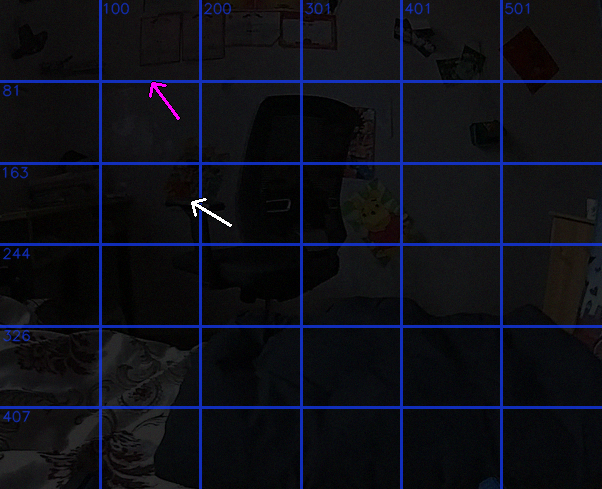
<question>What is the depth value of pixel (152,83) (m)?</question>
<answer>1.93</answer>
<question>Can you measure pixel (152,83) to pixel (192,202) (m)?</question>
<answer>1.05</answer>
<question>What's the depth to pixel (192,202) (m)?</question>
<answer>1.23</answer>
